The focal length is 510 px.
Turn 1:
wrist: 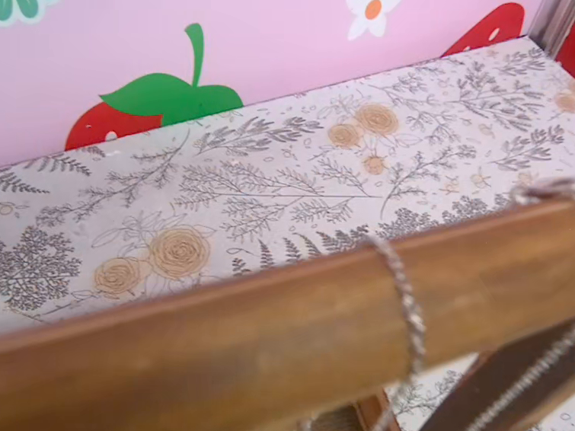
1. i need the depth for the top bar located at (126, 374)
5.2 cm
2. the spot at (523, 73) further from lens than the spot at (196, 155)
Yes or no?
yes
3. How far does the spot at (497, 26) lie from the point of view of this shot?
55.8 cm
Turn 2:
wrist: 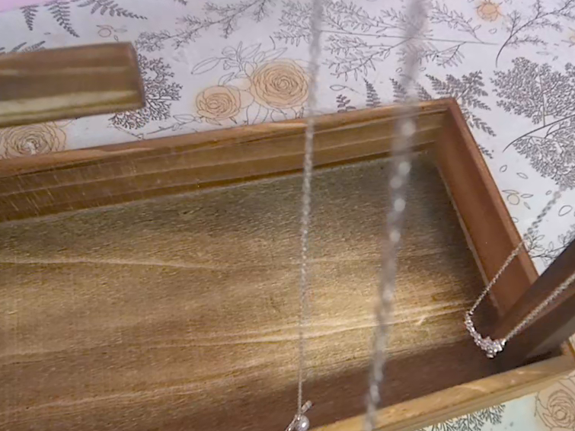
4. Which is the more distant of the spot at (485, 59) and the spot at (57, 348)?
the spot at (485, 59)
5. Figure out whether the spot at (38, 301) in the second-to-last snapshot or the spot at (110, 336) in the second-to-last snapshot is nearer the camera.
the spot at (110, 336) in the second-to-last snapshot
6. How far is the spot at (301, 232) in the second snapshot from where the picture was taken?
26.7 cm
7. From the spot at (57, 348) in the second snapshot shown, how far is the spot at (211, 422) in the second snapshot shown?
7.6 cm
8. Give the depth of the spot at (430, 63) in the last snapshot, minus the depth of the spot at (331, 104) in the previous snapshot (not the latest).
-11.8 cm
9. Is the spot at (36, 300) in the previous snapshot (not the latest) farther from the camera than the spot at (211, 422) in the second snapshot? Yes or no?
yes
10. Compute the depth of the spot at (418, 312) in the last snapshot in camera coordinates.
24.3 cm
